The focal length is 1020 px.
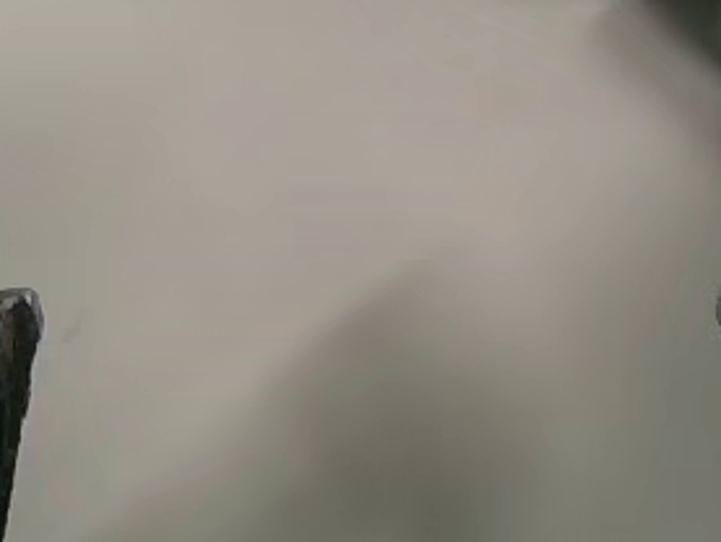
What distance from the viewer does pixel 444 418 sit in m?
0.141

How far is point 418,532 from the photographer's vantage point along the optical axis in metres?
0.132

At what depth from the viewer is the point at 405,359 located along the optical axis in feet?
0.478

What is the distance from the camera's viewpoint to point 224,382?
0.453 ft

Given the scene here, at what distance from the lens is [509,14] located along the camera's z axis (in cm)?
19.1

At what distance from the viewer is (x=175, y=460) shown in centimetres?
12.9
